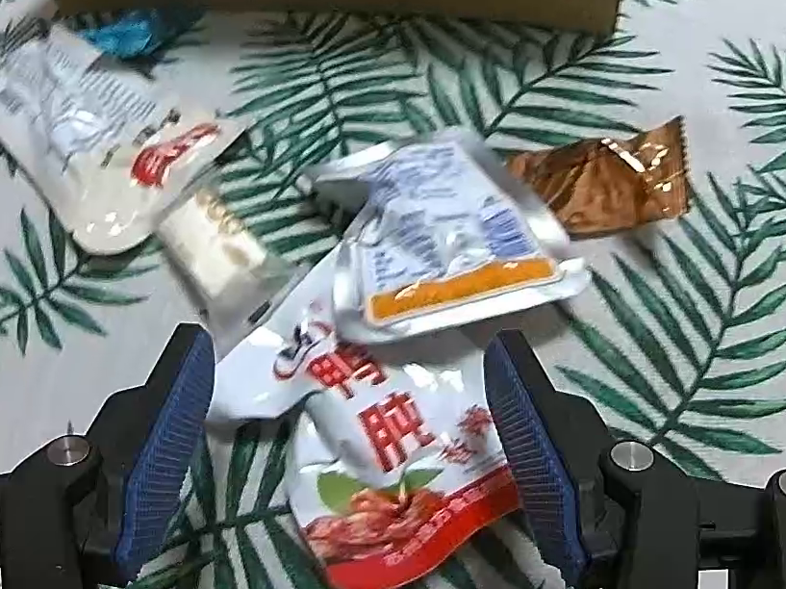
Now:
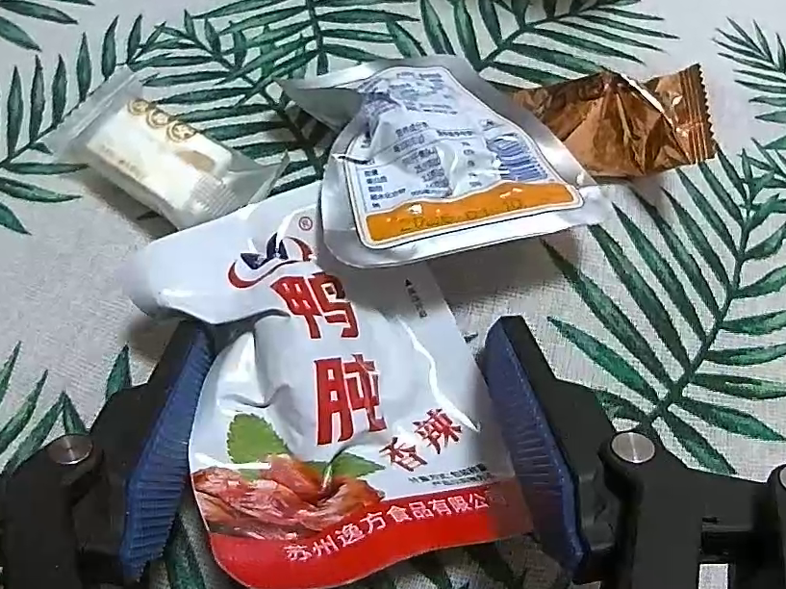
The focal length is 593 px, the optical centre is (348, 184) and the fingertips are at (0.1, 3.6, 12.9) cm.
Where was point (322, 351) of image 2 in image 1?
[361, 404]
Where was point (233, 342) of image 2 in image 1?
[296, 423]
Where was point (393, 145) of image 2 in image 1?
[397, 230]
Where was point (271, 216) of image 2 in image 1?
[296, 306]
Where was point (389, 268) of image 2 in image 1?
[389, 341]
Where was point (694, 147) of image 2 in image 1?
[675, 201]
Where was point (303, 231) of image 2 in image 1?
[318, 312]
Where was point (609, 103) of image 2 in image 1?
[595, 167]
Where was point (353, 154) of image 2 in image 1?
[365, 238]
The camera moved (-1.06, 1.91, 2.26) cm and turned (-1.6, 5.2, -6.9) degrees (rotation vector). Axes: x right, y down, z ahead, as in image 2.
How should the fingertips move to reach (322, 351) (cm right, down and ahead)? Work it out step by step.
Match in image 1: (361, 404)
Lens distortion: too large to triangulate
Depth by eye ≈ 11.1 cm
Right of the camera = (x - centre x) × depth / focal length = (322 - 348) × 11.1 / 593 = -0.5 cm
Down from the camera = (y - centre y) × depth / focal length = (351 - 184) × 11.1 / 593 = 3.1 cm
Offset = (right, down, depth) - fingertips = (-0.5, 3.1, 11.1) - (0.1, 3.6, 12.9) = (-0.6, -0.5, -1.8) cm
Would the fingertips close on that exact spot? yes
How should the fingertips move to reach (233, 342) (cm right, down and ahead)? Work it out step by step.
Match in image 1: (296, 423)
Lens distortion: too large to triangulate
Depth by eye ≈ 11.4 cm
Right of the camera ≈ -2.3 cm
Down from the camera ≈ 3.2 cm
Offset = (right, down, depth) - fingertips = (-2.3, 3.2, 11.4) - (0.1, 3.6, 12.9) = (-2.4, -0.4, -1.5) cm
Would the fingertips close on that exact spot? maybe
